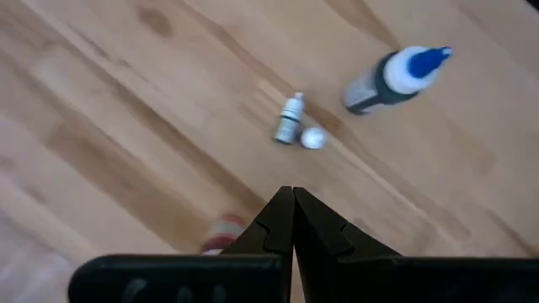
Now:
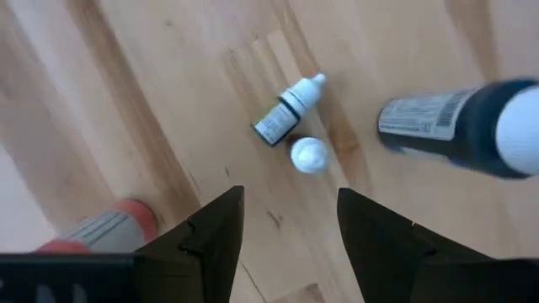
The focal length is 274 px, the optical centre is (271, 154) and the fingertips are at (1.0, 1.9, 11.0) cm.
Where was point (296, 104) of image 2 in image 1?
[293, 115]
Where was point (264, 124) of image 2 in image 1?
[281, 134]
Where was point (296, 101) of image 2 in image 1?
[291, 113]
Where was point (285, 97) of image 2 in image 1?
[284, 114]
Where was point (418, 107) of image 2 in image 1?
[358, 84]
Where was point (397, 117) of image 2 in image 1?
[351, 95]
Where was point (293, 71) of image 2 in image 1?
[280, 97]
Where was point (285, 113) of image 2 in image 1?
[289, 122]
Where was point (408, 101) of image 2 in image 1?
[353, 83]
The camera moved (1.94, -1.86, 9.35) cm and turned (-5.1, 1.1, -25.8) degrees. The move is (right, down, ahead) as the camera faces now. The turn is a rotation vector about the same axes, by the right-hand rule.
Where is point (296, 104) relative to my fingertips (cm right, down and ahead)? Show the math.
In image 1: (293, 115)
Lens distortion: small, but the parallax is too slight for a reliable depth
Depth: about 14.9 cm
Right of the camera = (x - centre x) * depth / focal length = (296 - 271) * 14.9 / 274 = 1.4 cm
Down from the camera = (y - centre y) * depth / focal length = (104 - 154) * 14.9 / 274 = -2.7 cm
From the fingertips = (right, down, depth) - fingertips = (1.4, -2.7, 14.9) - (1.0, 1.9, 11.0) = (0.4, -4.6, 3.9) cm
Between the fingers? no
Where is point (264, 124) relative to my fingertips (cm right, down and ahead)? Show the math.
In image 1: (281, 134)
Lens distortion: small
Without the rotation = (281, 134) rotated by (5.1, -1.1, 25.8) degrees = (289, 115)
Parallax in x = 289 - 264 = 25 px
Pixels from centre = 289 - 271 = 18 px
Depth = (focal length * move right - pixels from centre * move ahead) / parallax = (274 * 1.94 - 18 * 9.35) / 25 = (531.56 - 168.3) / 25 = 363.26 / 25 = 14.5 cm
Right of the camera = (x - centre x) * depth / focal length = (264 - 271) * 14.5 / 274 = -0.4 cm
Down from the camera = (y - centre y) * depth / focal length = (124 - 154) * 14.5 / 274 = -1.6 cm
From the fingertips = (right, down, depth) - fingertips = (-0.4, -1.6, 14.5) - (1.0, 1.9, 11.0) = (-1.4, -3.5, 3.5) cm
Between the fingers? no
